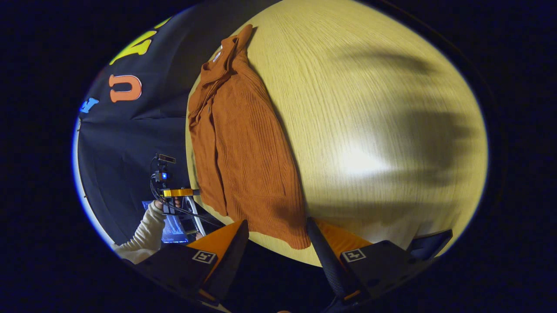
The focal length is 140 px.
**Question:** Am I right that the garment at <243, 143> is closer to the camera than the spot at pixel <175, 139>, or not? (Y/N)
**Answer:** Y

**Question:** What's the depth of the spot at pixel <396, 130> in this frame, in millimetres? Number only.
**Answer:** 79

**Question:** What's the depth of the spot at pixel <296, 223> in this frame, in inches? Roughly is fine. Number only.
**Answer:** 6

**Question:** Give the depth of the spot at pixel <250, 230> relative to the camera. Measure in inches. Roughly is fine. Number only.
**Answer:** 9

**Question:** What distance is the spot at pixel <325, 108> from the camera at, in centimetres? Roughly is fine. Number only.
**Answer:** 12

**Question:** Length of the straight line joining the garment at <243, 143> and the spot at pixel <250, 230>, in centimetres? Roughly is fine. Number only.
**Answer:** 17

